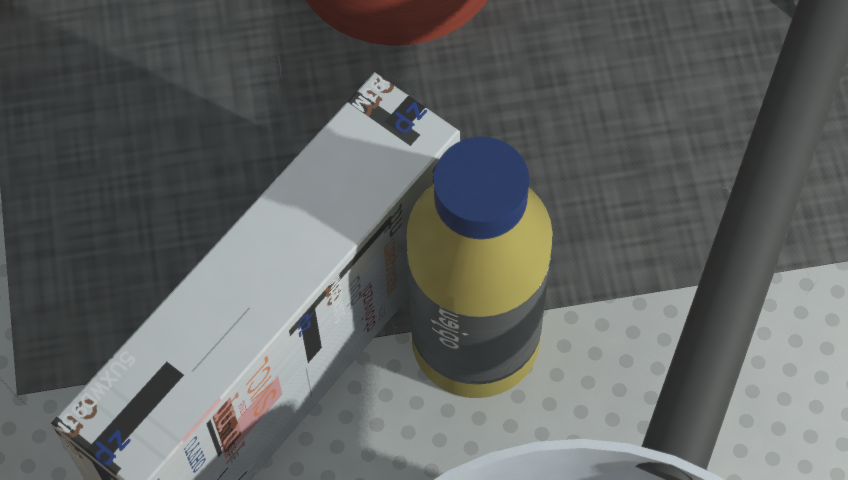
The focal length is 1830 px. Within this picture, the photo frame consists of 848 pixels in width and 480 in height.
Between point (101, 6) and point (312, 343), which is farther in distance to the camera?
point (101, 6)

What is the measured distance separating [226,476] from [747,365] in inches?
7.90

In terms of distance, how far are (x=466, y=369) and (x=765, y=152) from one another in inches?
5.34

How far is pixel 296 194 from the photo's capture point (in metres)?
0.622

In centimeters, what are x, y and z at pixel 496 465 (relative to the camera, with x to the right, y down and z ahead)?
(2.3, 7.2, 58.2)

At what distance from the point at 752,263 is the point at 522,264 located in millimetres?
74

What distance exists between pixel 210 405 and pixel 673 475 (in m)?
0.150

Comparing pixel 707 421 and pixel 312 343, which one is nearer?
pixel 707 421

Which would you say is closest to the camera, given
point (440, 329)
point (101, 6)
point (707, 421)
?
point (707, 421)

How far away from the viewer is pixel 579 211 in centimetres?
71.8

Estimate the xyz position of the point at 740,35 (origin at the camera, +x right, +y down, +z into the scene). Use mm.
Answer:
(130, -84, 751)

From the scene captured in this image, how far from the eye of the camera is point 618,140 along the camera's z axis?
73.1cm

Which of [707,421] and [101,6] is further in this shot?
[101,6]

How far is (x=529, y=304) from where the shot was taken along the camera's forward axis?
62.2 centimetres

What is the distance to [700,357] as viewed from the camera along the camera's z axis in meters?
0.585

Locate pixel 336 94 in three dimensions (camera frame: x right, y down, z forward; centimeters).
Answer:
(-3.5, -5.9, 74.2)

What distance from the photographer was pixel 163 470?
0.586m

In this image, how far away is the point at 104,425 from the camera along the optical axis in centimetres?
58.8

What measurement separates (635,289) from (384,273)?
0.106 m

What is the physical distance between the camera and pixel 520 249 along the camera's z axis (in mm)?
593

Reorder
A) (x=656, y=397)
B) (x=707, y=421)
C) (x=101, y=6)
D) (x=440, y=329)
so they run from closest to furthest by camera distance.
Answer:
(x=707, y=421) → (x=440, y=329) → (x=656, y=397) → (x=101, y=6)

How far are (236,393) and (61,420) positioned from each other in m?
0.057

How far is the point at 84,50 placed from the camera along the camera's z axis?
0.752 meters
